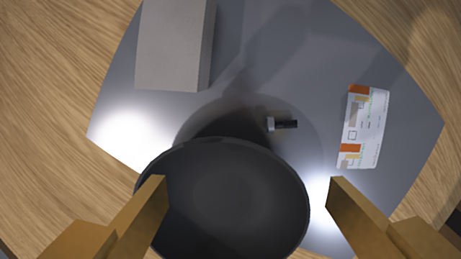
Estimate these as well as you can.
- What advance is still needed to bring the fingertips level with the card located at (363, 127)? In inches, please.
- Approx. 2.8 inches.
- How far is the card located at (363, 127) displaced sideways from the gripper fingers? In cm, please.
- Right 12.1 centimeters.
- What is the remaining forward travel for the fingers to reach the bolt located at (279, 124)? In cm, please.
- Approx. 6.3 centimeters.
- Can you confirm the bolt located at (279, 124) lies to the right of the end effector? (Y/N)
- Y.
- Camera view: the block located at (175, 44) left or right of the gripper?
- Left.
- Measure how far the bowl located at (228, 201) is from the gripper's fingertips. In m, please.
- Approx. 0.088 meters.
